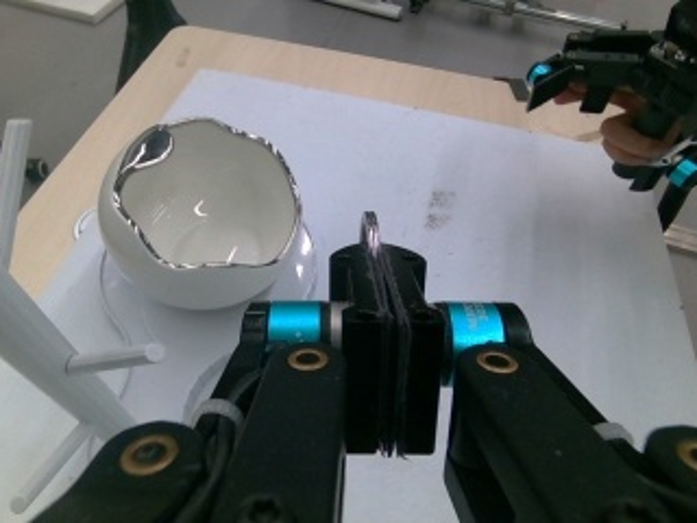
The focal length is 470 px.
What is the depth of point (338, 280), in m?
0.111
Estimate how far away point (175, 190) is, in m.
0.347
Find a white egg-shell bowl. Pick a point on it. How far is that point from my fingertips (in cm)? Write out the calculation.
Where the fingertips would meet: at (370, 287), depth ≈ 11.2 cm
White egg-shell bowl: at (201, 234), depth ≈ 36.3 cm
Ahead = object depth - fingertip depth = 36.3 - 11.2 = 25.1 cm
Right of the fingertips ≈ -10.6 cm
Down from the fingertips ≈ -2.6 cm
Total distance = sqrt(ahead^2 + right^2 + down^2) = sqrt(25.1^2 + (-10.6)^2 + (-2.6)^2) = 27.4 cm
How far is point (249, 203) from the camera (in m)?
0.372
